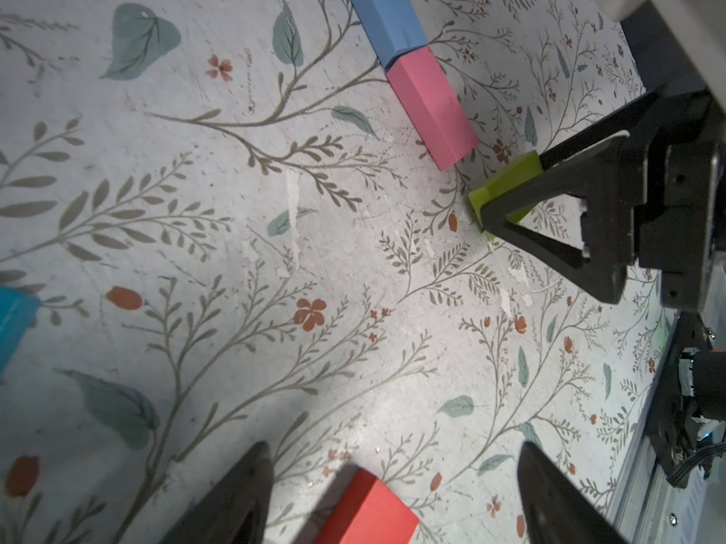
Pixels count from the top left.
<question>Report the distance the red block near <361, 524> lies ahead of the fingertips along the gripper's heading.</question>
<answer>0.3 in</answer>
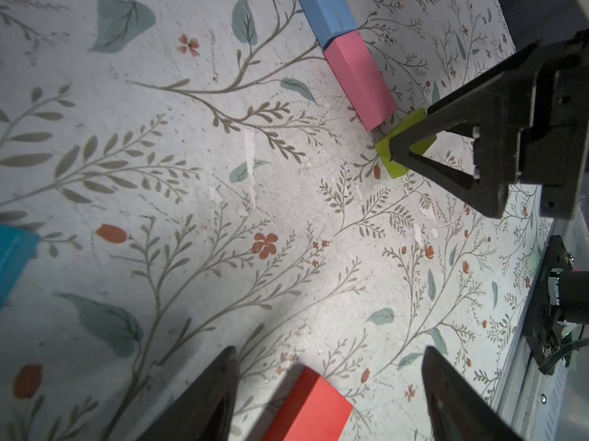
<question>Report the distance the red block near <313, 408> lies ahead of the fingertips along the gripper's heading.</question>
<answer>0.2 in</answer>
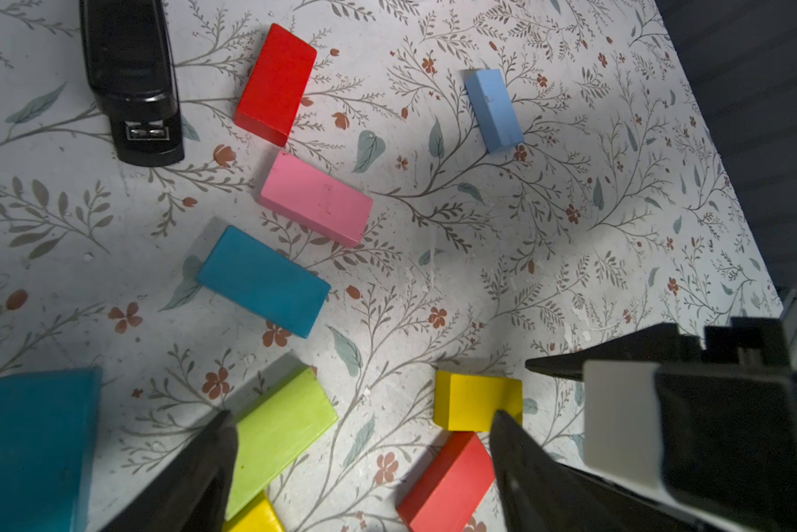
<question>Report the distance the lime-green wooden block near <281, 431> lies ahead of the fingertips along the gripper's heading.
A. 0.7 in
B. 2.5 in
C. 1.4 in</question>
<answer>C. 1.4 in</answer>
